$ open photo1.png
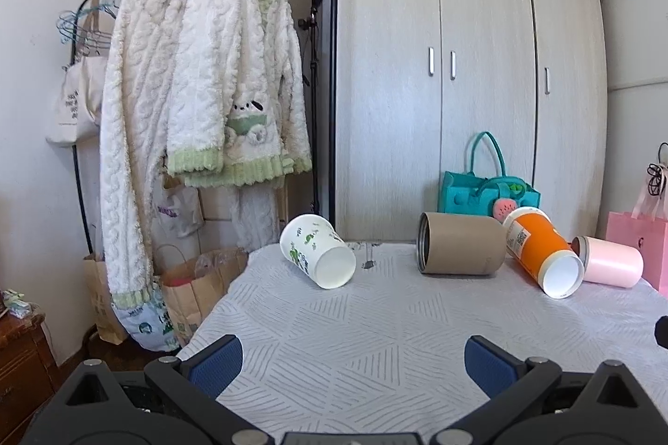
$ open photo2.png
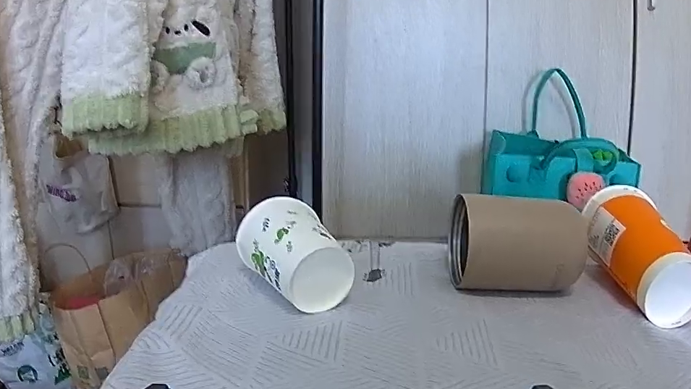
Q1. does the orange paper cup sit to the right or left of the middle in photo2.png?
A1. right

